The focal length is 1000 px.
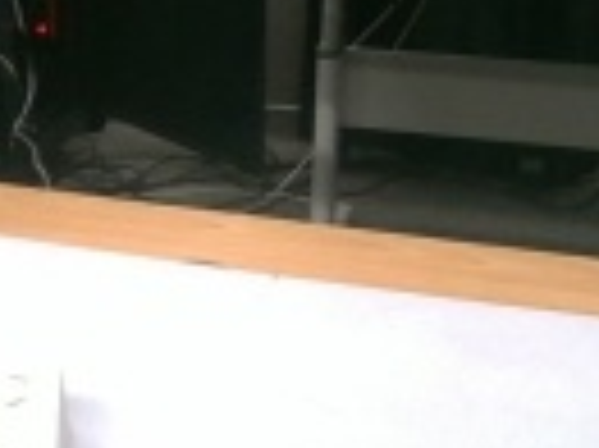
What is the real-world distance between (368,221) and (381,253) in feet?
5.38

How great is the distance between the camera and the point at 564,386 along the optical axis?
417mm

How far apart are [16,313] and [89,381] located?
0.206 ft

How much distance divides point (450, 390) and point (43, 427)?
168mm

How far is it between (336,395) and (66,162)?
207.1cm

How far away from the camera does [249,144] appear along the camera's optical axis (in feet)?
7.63

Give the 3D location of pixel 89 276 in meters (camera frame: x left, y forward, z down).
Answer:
(0.102, 0.473, 0.025)

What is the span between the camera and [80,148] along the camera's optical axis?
246.5cm

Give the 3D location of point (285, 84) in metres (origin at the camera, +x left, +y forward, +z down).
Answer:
(0.038, 2.400, -0.338)

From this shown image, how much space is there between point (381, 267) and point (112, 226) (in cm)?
15.3

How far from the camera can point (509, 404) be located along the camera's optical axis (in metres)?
0.40

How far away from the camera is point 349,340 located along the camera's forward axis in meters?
0.44

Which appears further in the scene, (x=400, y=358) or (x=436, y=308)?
(x=436, y=308)

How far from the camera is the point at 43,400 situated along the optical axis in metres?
0.33

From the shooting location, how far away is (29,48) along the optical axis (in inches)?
87.39

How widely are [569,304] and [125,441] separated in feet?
0.82

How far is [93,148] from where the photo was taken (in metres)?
2.47

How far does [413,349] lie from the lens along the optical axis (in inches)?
17.12

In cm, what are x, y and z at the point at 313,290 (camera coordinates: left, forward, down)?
(-0.5, 47.6, 3.1)
